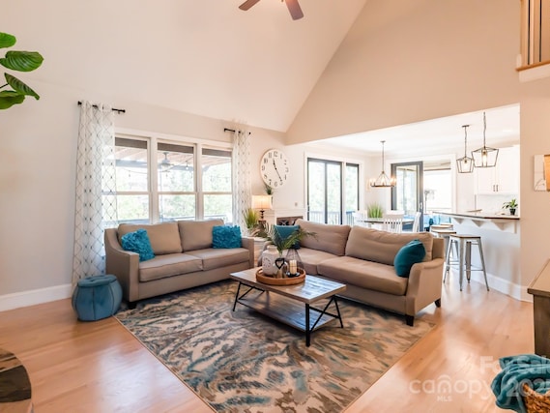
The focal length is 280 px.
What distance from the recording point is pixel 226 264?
4185 mm

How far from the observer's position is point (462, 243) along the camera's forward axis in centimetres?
421

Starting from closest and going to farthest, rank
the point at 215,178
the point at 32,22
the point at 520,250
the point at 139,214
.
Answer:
the point at 32,22 → the point at 520,250 → the point at 139,214 → the point at 215,178

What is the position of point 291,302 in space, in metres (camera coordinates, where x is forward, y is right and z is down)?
(3.17, 0.18, 1.08)

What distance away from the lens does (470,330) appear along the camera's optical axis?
109 inches

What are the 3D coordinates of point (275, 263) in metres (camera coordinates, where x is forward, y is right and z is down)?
(2.94, 0.01, 0.60)

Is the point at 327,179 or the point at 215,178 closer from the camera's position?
the point at 215,178

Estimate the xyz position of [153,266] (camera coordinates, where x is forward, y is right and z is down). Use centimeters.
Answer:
(340, -149, 73)

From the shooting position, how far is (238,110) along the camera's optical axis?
17.7 feet

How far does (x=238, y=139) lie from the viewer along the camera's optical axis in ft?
18.2

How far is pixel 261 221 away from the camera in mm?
5668

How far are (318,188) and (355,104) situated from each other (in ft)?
9.15

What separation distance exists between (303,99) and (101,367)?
5.54 m

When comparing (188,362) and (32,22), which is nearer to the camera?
(188,362)

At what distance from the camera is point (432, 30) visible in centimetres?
406

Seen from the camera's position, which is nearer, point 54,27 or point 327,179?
point 54,27

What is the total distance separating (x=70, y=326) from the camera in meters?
2.89

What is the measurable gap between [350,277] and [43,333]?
3266 millimetres

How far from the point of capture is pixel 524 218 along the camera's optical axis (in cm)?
348

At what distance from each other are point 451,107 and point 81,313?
17.3ft

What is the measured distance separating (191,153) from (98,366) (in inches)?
144

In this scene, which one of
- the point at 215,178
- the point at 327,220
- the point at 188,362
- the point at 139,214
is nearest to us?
the point at 188,362

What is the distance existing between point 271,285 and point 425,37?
4.18 metres
